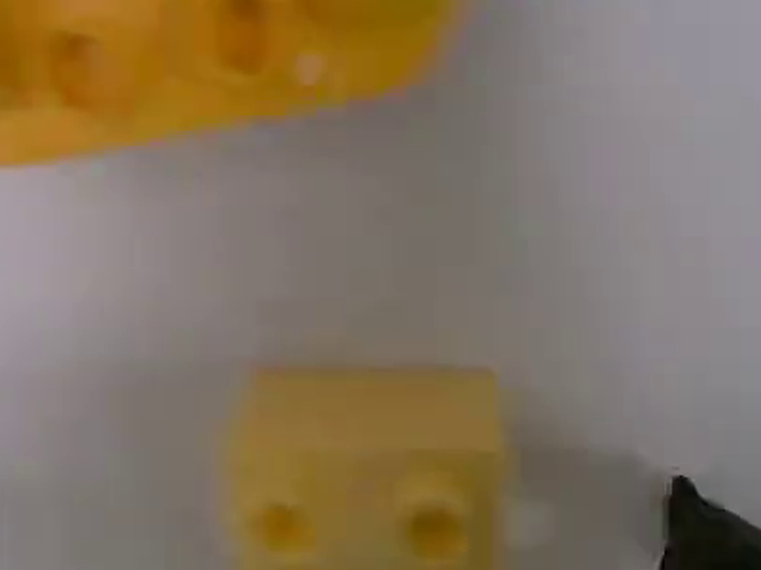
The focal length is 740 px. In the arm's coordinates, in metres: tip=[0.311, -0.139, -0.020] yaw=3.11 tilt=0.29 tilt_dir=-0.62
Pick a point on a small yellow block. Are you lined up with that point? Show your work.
Small yellow block: pixel (370, 550)
Where the gripper would land: (305, 542)
Error right in the picture ~ 0.009 m
Error up in the picture ~ 0.006 m
Picture right, in the arm's axes = (cos(yaw), sin(yaw)) = (cos(3.11), sin(3.11)) = (-1.000, 0.032)
Picture up, in the arm's axes = (-sin(yaw), cos(yaw)) = (-0.032, -1.000)
Move = error right * picture right + error up * picture up = 0.009 * (-1.000, 0.032) + 0.006 * (-0.032, -1.000) = (-0.009, -0.006) m
New position = tip + move = (0.311, -0.139) + (-0.009, -0.006) = (0.302, -0.145) m
Length of the move = sqrt((-0.009)**2 + (-0.006)**2) = 0.011 m
Lined up (within 0.02 m)? 0.011 < 0.02, so yes
